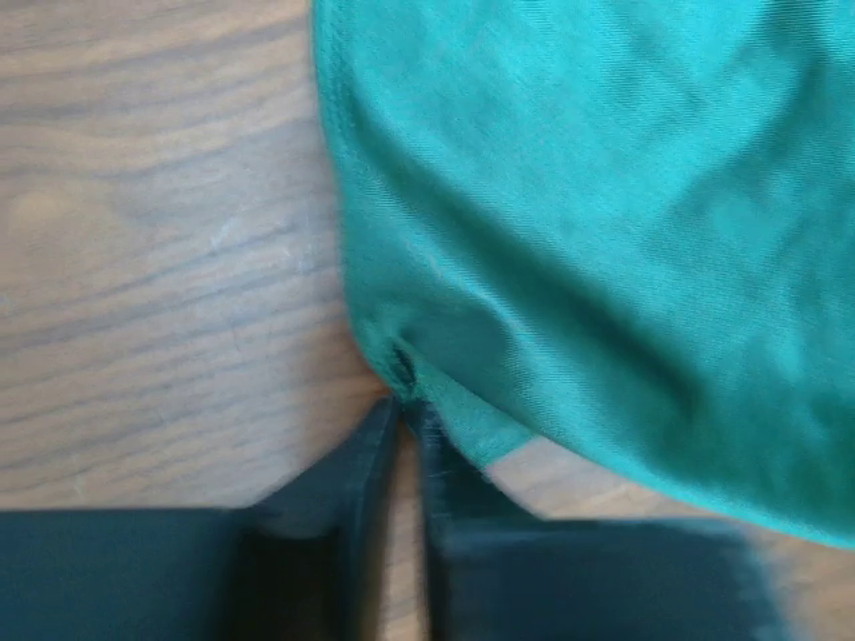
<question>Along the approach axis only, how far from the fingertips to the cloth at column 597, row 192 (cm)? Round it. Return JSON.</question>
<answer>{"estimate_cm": 4}</answer>
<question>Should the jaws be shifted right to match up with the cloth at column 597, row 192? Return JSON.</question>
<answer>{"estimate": true}</answer>
